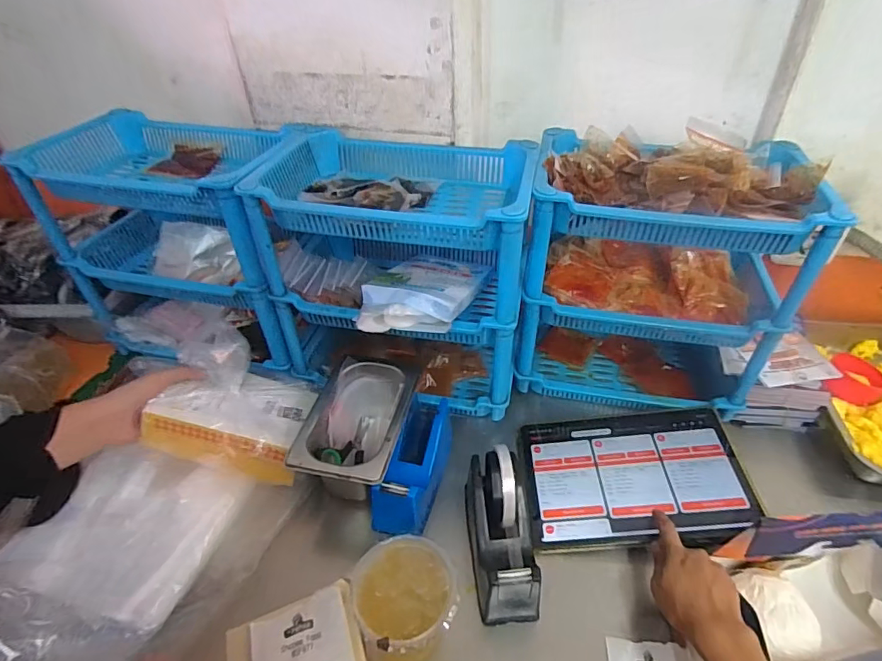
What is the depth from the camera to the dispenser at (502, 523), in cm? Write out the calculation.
Opposite edges: (490, 449), (514, 622)
True size across the line of sight ~ 18.3 cm
Size in the image = sqrt((514 - 490)**2 + (622 - 449)**2) = 175 px
Focal length ~ 490 px
Depth = focal length * true size / size in the image = 490 * 18.3 / 175 = 51.2 cm
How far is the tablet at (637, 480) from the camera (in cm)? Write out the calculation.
Opposite edges: (522, 497), (751, 486)
True size across the line of sight ~ 27.5 cm
Size in the image = sqrt((751 - 522)**2 + (497 - 486)**2) = 229 px
Depth = focal length * true size / size in the image = 490 * 27.5 / 229 = 58.8 cm
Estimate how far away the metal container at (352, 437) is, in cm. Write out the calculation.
Opposite edges: (399, 362), (334, 493)
True size across the line of sight ~ 17.9 cm
Size in the image = sqrt((399 - 334)**2 + (493 - 362)**2) = 146 px
Depth = focal length * true size / size in the image = 490 * 17.9 / 146 = 60.1 cm
